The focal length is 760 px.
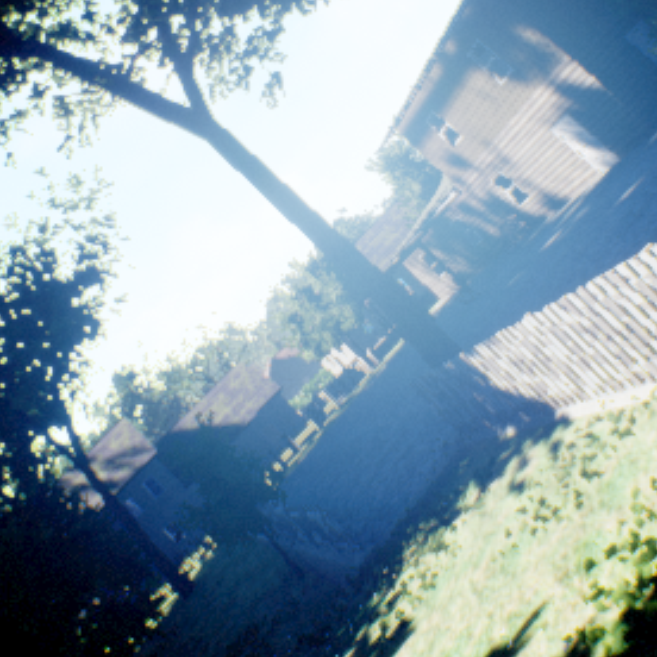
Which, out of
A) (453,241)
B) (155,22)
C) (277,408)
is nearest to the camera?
(155,22)

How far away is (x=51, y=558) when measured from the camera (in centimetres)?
2225

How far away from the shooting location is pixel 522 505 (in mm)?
8741

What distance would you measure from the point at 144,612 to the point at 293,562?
4.97 m

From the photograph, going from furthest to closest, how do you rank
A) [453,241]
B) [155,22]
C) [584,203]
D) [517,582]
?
1. [453,241]
2. [584,203]
3. [155,22]
4. [517,582]

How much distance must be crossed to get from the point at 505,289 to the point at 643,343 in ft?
52.8

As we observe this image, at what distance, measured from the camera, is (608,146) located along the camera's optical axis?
23557 millimetres

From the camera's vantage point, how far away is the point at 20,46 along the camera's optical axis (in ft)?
67.6

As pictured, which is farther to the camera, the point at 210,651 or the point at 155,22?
the point at 210,651

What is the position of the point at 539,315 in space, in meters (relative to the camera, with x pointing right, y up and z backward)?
(2.32, 0.19, -8.48)

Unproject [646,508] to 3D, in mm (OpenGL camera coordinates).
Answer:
(2475, -1337, -6276)

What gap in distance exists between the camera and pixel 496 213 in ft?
102

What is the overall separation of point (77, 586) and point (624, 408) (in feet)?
63.2

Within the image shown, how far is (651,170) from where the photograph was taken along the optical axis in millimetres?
17473

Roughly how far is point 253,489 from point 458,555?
42.9 ft

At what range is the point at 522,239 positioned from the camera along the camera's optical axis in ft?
100

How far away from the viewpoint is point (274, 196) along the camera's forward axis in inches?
766

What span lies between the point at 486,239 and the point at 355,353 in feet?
112

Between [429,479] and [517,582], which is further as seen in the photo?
[429,479]

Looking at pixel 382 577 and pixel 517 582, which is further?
pixel 382 577

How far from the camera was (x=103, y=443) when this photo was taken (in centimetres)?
6583

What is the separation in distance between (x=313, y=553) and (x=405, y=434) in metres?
3.39

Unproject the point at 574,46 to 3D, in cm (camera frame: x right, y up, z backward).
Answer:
(752, 861, -2191)
